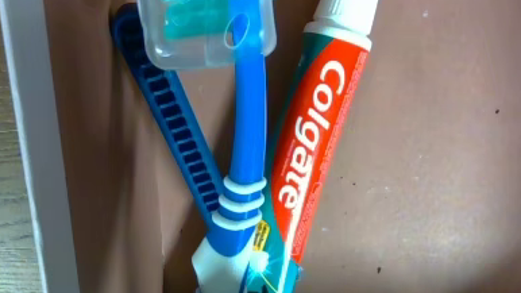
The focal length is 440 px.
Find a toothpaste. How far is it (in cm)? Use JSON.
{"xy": [338, 45], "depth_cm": 13.3}
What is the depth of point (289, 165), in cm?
13.9
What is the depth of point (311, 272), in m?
0.17
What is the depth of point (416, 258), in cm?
17.1
